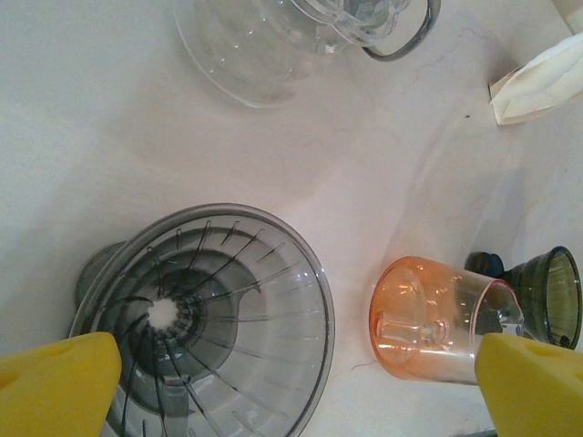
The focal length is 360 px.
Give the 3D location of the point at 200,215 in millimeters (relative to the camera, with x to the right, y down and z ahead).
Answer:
(-33, -1, 131)

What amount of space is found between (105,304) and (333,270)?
0.185 m

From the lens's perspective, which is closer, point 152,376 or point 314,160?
point 152,376

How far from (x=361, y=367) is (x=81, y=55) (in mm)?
281

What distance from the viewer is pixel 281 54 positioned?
25.6 cm

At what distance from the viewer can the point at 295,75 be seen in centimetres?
26.4

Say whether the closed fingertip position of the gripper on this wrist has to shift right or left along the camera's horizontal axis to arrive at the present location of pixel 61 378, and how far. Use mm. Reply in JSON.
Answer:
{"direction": "left", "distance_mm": 49}

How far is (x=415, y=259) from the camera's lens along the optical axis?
0.310 metres

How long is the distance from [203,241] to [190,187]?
2.71 inches

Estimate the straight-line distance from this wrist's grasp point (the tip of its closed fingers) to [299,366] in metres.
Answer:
0.080

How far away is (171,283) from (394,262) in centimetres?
19.7

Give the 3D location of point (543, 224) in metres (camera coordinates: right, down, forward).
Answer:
(0.385, 0.010, 0.542)

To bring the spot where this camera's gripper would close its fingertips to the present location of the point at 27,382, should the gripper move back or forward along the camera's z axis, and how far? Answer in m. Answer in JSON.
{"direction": "back", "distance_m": 0.027}

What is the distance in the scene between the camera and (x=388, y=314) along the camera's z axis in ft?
0.878

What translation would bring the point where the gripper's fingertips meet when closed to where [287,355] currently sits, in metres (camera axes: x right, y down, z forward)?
(-0.004, 0.030, 0.076)

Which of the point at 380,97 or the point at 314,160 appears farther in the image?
the point at 380,97

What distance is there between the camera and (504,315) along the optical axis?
242 millimetres

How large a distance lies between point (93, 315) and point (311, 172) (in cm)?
18.8

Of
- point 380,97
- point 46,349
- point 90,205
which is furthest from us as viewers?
point 380,97

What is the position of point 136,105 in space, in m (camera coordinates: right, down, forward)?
(-0.085, -0.062, 0.195)

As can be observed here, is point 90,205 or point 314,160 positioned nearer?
point 90,205

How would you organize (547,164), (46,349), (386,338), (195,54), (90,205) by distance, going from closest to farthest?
(46,349), (90,205), (195,54), (386,338), (547,164)

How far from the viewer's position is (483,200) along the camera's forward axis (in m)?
0.429

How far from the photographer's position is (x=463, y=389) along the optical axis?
0.376 meters

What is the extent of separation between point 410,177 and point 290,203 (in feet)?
0.484

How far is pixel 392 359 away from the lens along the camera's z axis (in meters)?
0.270

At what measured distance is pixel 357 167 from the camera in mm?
299
